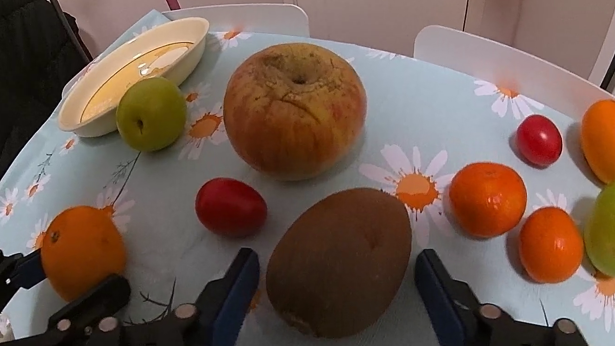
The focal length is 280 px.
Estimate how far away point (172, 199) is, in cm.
15.3
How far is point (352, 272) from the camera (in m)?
0.087
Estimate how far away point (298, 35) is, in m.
0.253
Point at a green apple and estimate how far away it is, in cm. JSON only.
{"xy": [150, 113], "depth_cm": 15.0}
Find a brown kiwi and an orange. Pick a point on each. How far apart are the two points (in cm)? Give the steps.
Brown kiwi: at (338, 266), depth ≈ 8.8 cm
Orange: at (487, 195), depth ≈ 10.8 cm
Gap in the image plane ≈ 6.7 cm
Depth gap = 10.8 - 8.8 = 2.0 cm
Distance = sqrt(gap in the image plane^2 + depth gap^2) = sqrt(6.7^2 + 2.0^2) = 7.0 cm
